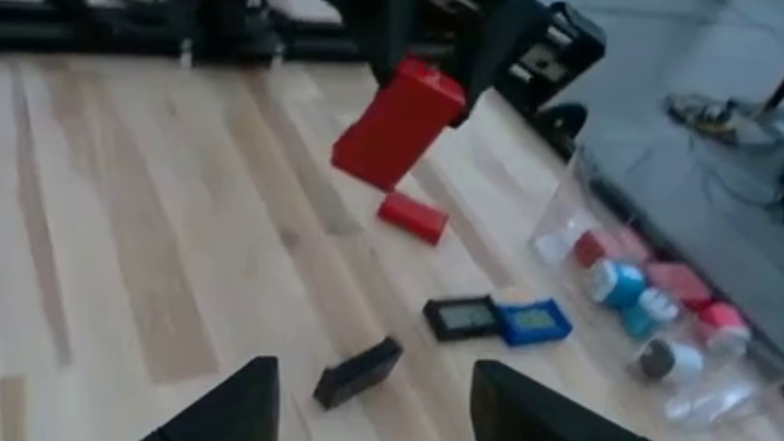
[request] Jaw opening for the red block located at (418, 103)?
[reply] The width across the red block located at (418, 103) works out to 34 mm.
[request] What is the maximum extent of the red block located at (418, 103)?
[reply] The longest measurement of the red block located at (418, 103) is around 61 mm.
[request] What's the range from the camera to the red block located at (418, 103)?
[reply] The distance from the camera to the red block located at (418, 103) is 267 mm.
